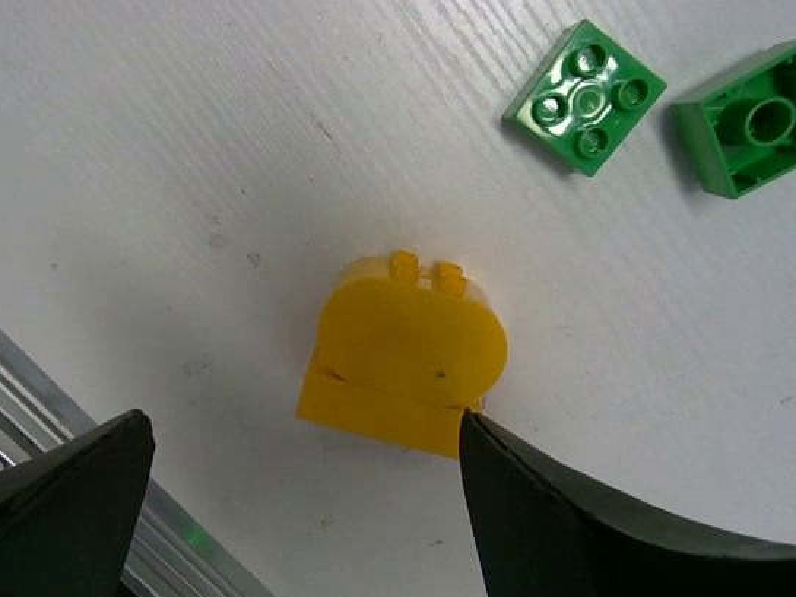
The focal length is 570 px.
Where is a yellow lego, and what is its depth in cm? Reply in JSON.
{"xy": [411, 339], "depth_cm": 18.8}
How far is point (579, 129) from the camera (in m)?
0.170
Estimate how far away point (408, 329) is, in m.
0.187
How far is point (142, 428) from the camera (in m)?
0.143
